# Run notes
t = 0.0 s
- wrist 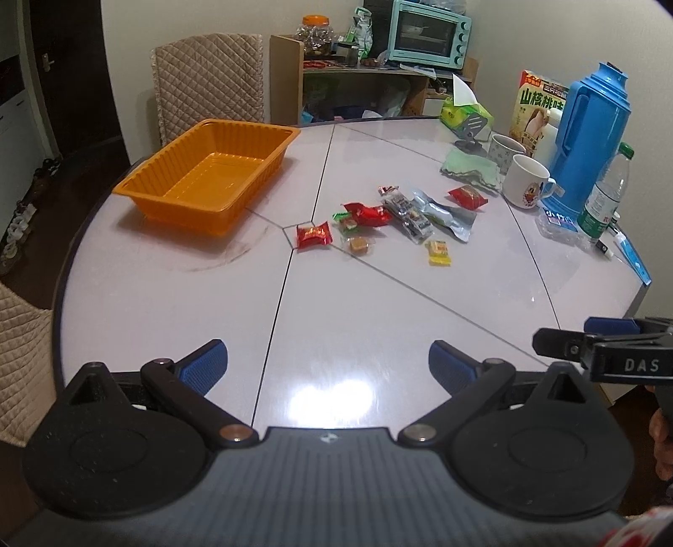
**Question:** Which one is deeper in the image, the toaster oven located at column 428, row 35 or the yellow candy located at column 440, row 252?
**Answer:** toaster oven

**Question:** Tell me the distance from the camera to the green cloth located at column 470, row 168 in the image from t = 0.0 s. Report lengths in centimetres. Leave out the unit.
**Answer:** 56.6

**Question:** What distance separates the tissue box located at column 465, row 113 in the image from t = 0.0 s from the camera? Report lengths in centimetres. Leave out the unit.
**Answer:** 69.3

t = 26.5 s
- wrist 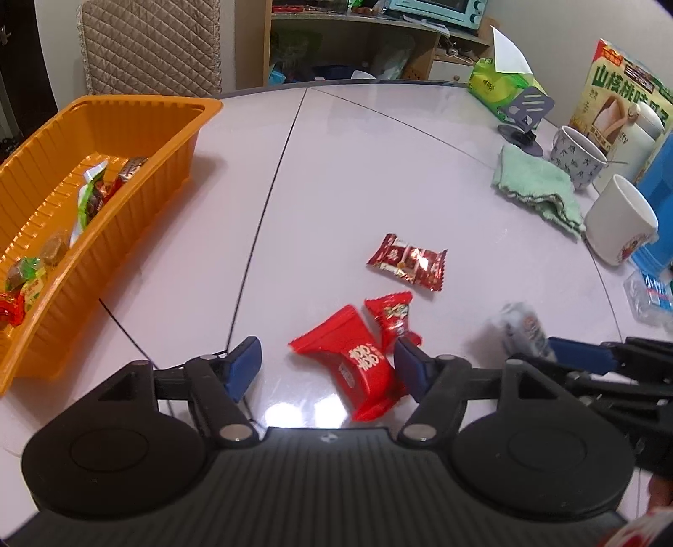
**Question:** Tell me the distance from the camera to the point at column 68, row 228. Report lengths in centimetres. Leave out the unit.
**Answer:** 21.0

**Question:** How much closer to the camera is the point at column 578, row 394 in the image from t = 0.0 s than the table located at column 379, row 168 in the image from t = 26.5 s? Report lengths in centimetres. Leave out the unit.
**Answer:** 23.8

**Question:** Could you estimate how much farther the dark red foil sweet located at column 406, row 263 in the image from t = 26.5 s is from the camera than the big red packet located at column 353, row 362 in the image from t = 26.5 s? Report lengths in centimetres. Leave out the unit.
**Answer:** 7.1

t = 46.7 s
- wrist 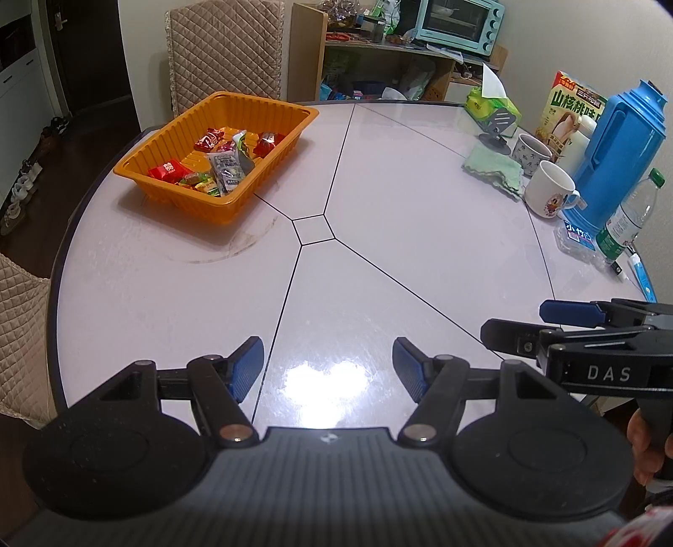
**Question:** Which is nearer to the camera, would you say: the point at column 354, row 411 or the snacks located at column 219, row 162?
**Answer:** point at column 354, row 411

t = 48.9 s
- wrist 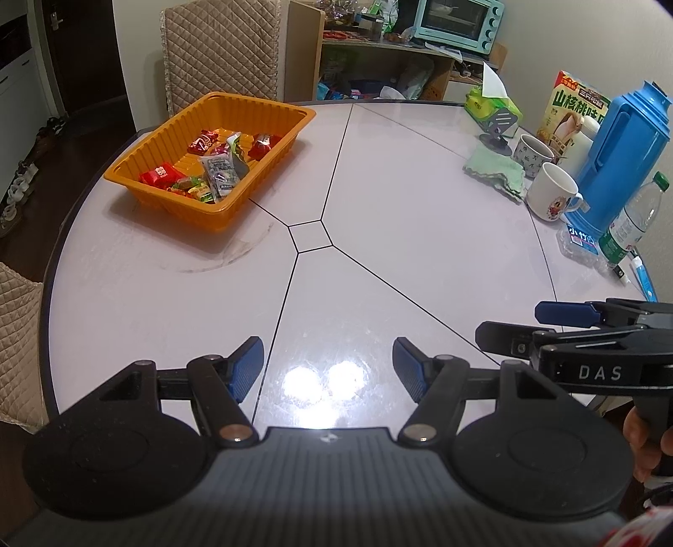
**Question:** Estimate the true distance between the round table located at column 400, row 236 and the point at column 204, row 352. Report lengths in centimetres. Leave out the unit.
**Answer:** 28.0

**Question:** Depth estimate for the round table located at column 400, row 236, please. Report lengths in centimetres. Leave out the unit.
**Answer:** 40.9

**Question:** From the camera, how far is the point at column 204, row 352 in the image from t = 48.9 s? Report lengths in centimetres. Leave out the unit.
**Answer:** 28.8

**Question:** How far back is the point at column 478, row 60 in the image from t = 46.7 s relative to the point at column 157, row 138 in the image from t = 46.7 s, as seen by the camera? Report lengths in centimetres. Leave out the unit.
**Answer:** 67.8

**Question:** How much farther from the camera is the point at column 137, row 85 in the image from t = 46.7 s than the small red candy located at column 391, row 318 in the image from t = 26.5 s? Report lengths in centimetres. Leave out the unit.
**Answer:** 85.3

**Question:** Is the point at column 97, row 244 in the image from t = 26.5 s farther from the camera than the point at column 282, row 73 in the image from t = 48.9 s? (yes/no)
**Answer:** No

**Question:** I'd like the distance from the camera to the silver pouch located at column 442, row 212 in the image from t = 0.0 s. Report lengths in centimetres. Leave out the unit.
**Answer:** 45.4

